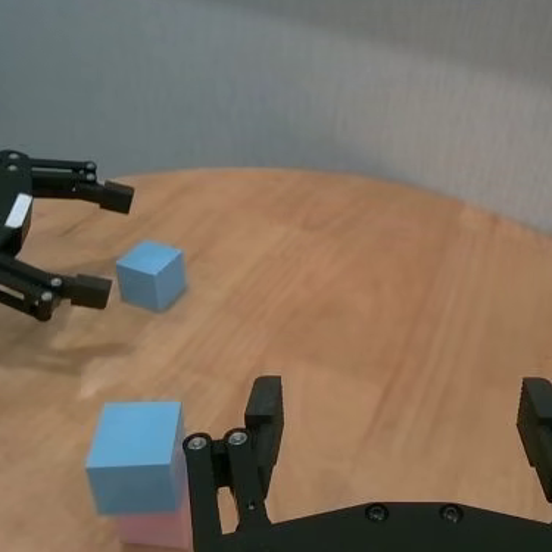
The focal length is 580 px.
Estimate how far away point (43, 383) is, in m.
0.31
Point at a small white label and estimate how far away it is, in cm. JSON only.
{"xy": [18, 214], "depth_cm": 30.8}
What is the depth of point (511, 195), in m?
0.50
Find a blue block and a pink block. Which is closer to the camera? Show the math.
Blue block: pixel (136, 468), depth ≈ 20.8 cm
Pink block: pixel (165, 530), depth ≈ 23.4 cm
Compare the depths: 20.8 < 23.4
Closer: blue block
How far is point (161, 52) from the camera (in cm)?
66.3
